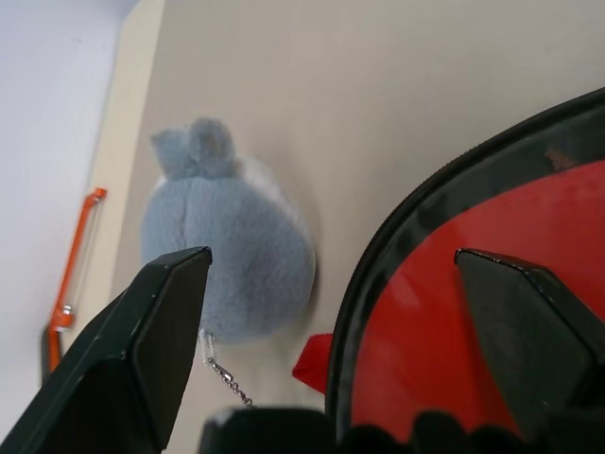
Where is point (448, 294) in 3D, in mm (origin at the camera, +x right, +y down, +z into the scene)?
(45, 20, 114)

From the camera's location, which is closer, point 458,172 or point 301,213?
point 458,172

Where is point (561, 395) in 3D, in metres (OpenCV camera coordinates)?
(0.045, 0.029, 0.064)

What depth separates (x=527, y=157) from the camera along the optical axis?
0.106 meters

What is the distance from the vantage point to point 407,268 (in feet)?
0.414

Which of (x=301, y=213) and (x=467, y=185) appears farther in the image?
(x=301, y=213)

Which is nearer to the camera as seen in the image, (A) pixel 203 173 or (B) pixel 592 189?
(B) pixel 592 189

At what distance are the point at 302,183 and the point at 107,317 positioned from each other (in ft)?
0.423

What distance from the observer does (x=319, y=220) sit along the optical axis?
168 millimetres

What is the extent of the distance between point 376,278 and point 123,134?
1.398ft

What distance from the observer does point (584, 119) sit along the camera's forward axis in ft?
0.319

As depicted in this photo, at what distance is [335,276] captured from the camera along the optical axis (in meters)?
0.158

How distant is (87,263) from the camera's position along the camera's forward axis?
0.455 meters

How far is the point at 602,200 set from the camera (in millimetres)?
92

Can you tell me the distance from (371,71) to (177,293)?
0.140 metres

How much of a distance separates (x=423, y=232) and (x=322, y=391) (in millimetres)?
75

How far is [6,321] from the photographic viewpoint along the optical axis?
45.5 centimetres

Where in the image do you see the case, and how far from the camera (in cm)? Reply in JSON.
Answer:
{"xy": [492, 284], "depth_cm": 8.5}
